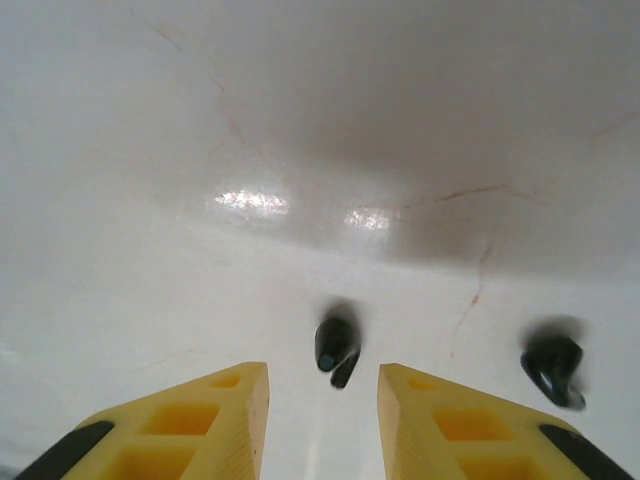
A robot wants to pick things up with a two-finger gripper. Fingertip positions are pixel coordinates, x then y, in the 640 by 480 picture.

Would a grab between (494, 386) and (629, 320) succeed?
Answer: Yes

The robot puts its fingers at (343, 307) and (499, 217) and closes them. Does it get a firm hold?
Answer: No

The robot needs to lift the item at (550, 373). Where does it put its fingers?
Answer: [[540, 410], [574, 322]]

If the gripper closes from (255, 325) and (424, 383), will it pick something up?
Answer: No

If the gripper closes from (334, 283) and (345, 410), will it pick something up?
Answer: Yes

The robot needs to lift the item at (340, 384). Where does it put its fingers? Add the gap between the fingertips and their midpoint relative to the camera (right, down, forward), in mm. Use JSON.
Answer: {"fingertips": [[311, 386], [365, 314]], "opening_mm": 42, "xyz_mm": [7, 39, 131]}

